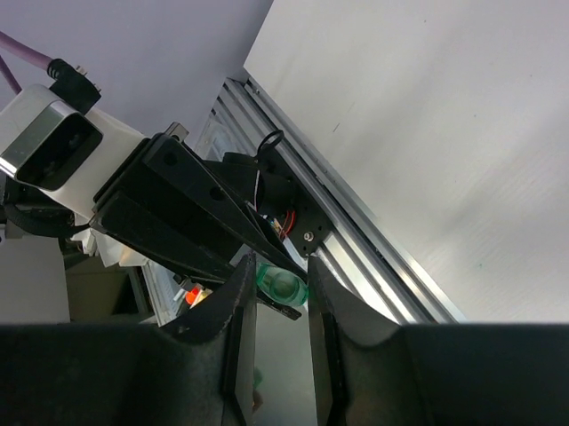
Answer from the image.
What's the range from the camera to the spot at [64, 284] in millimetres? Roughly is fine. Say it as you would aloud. two thousand one hundred sixty-one millimetres
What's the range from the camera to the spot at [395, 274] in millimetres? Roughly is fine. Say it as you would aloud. four hundred four millimetres
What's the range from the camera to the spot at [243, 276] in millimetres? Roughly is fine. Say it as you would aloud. one hundred eleven millimetres
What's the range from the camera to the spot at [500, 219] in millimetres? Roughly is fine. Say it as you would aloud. three hundred nineteen millimetres
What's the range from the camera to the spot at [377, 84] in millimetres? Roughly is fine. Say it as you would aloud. four hundred twenty-eight millimetres
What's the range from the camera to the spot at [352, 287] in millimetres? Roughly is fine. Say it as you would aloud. four hundred thirty-eight millimetres
